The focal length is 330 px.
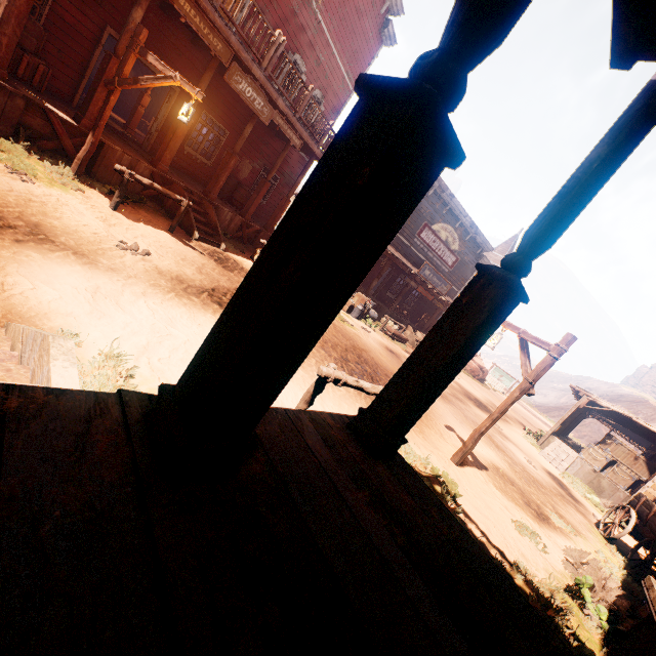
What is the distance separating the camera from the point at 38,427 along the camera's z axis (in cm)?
115

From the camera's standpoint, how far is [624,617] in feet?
15.6

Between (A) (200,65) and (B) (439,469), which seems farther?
(A) (200,65)

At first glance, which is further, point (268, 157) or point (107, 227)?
point (268, 157)

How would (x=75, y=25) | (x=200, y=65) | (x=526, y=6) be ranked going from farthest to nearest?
(x=200, y=65), (x=75, y=25), (x=526, y=6)

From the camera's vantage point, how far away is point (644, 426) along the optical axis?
1493cm

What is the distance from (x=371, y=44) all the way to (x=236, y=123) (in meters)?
8.40

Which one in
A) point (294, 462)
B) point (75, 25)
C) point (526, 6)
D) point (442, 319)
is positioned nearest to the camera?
point (526, 6)

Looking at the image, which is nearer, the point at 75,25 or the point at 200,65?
the point at 75,25

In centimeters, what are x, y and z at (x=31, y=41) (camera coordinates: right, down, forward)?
(-644, -622, 712)

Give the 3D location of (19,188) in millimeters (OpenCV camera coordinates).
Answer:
(-4827, -2193, 5141)

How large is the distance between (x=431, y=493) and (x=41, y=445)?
2544mm

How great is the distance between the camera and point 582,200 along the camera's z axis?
2193 mm

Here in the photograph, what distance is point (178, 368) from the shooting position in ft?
12.2

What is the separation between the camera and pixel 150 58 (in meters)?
6.64

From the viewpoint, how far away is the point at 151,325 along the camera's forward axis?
4.12 meters

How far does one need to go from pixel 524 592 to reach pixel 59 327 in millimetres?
6168

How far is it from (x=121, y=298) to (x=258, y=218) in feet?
47.1

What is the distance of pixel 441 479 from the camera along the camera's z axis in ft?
18.6

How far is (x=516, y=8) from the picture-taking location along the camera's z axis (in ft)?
3.41

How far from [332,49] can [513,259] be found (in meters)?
16.9

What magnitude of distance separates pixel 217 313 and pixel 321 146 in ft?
33.5

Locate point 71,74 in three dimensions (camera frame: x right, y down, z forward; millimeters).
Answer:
(-6892, -6810, 8805)
